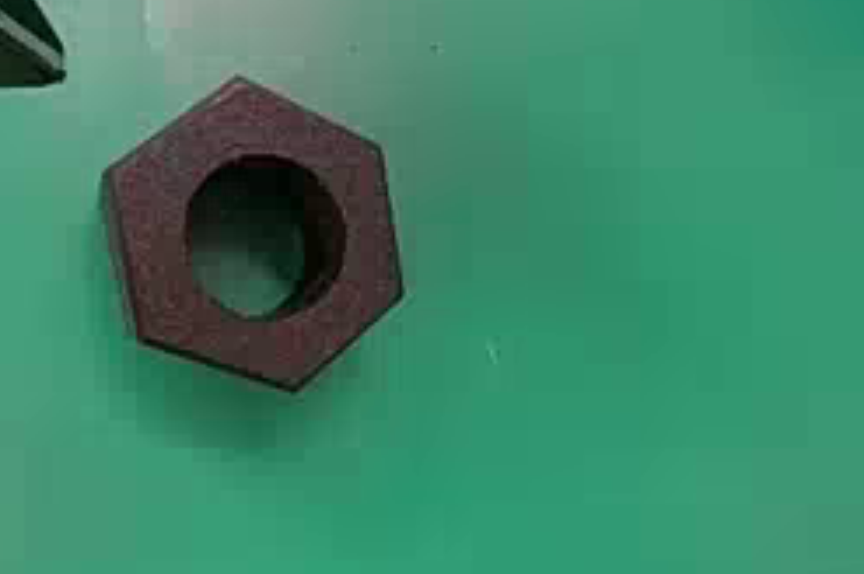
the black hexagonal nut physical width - 10 cm.
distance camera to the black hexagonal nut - 25 cm.
